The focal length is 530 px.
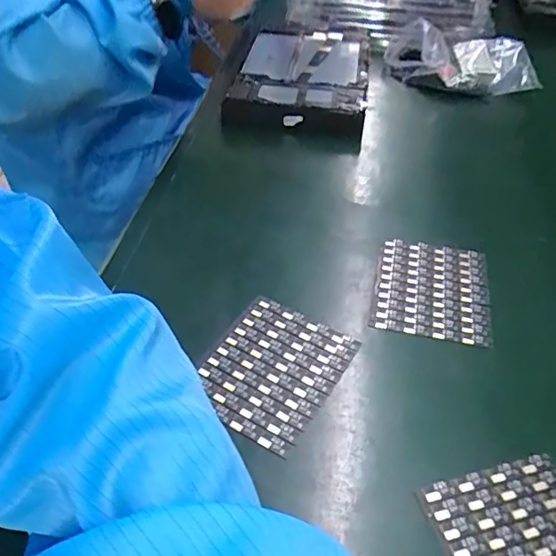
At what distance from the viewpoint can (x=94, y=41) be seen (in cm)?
50.5

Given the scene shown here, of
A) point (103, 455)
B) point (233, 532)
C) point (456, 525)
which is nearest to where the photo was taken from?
point (233, 532)

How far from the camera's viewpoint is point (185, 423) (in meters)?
0.230

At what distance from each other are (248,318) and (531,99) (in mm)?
497

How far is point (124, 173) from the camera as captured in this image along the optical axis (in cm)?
70.2

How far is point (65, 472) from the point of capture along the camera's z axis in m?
0.218

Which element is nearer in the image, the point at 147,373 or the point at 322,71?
the point at 147,373

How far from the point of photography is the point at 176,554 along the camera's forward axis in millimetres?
190

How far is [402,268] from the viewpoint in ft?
1.350

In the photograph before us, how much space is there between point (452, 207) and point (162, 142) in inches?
17.62

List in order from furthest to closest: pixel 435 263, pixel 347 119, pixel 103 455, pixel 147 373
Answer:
pixel 347 119, pixel 435 263, pixel 147 373, pixel 103 455

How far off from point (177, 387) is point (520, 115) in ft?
1.786

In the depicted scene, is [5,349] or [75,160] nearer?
[5,349]

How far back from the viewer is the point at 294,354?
1.153 feet

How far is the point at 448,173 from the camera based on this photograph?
757mm

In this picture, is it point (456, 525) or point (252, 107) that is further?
point (252, 107)

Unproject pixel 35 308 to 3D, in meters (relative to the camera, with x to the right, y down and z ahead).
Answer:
(-0.102, 0.013, 0.225)

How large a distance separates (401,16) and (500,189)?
0.298 metres

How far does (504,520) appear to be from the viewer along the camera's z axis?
0.916 ft

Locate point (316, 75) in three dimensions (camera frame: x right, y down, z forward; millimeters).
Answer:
(45, -235, 618)

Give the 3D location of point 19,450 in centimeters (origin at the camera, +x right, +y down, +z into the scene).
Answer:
(-11.5, 7.7, 23.8)

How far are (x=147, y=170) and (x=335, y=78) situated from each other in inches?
10.79

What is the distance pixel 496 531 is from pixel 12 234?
0.295 m
